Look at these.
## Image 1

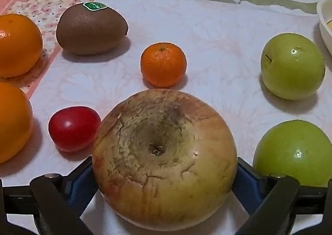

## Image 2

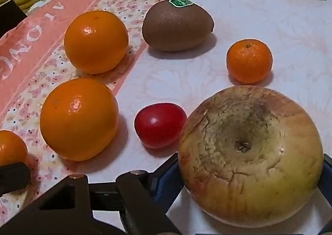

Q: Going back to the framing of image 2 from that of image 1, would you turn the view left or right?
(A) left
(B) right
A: (A) left
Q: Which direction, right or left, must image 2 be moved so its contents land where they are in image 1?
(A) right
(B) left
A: (B) left
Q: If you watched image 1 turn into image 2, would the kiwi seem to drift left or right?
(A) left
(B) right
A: (B) right
